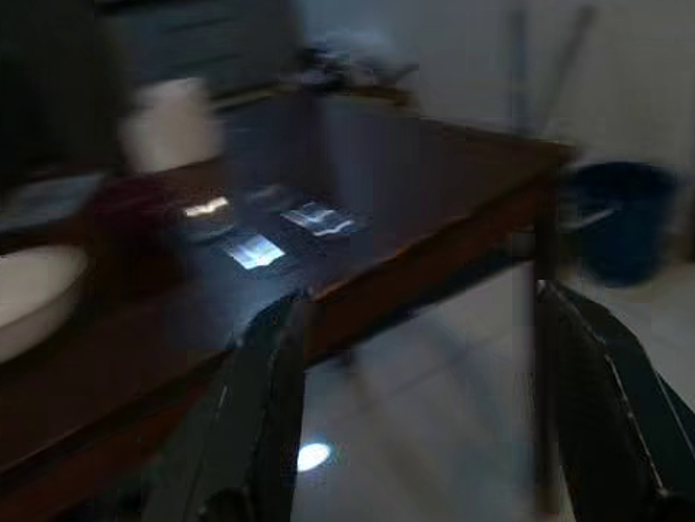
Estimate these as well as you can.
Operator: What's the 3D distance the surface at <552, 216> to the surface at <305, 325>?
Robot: Around 0.654 m
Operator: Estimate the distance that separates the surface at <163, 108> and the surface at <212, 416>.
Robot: Around 0.867 m
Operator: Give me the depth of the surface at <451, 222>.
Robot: Around 0.575 m
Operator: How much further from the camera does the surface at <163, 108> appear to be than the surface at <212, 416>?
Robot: Around 0.792 m
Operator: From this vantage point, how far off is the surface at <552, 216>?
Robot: Around 0.703 m
